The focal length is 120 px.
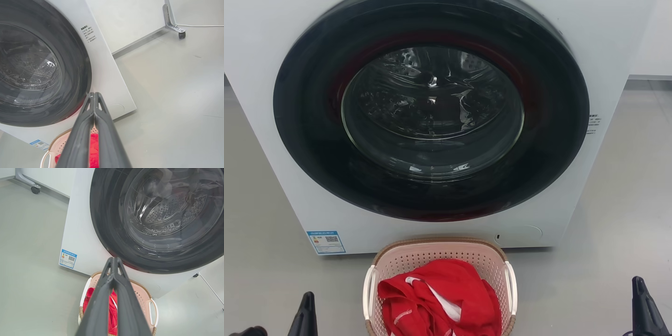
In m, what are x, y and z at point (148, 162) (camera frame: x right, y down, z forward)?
(0.140, 0.297, 0.431)

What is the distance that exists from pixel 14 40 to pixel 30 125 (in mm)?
334

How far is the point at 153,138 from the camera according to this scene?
496 millimetres

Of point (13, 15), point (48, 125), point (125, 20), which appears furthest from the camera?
point (125, 20)

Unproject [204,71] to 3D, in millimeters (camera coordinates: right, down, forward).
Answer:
(489, -68, 665)

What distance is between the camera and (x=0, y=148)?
2.897ft

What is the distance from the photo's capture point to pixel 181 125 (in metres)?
0.498

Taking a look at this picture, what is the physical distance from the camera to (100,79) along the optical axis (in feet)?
1.458

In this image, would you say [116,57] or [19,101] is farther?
[116,57]

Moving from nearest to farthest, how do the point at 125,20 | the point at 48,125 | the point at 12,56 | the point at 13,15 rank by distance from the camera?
1. the point at 13,15
2. the point at 12,56
3. the point at 48,125
4. the point at 125,20

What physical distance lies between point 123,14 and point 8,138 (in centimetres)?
148.7

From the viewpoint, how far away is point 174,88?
2.150 ft

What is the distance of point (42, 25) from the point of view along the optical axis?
0.294 m

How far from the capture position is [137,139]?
52.0cm

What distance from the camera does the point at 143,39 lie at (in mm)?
1148

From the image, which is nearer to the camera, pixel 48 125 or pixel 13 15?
pixel 13 15

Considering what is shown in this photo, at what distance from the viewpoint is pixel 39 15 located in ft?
0.911

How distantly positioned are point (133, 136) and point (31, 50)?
1.777 feet

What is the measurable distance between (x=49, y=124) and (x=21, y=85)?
0.195 metres

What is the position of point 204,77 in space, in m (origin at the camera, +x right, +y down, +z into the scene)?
(0.470, -0.033, 0.636)

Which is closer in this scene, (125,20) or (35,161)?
(35,161)

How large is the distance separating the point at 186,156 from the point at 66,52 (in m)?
0.532

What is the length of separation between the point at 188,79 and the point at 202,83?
0.065 metres
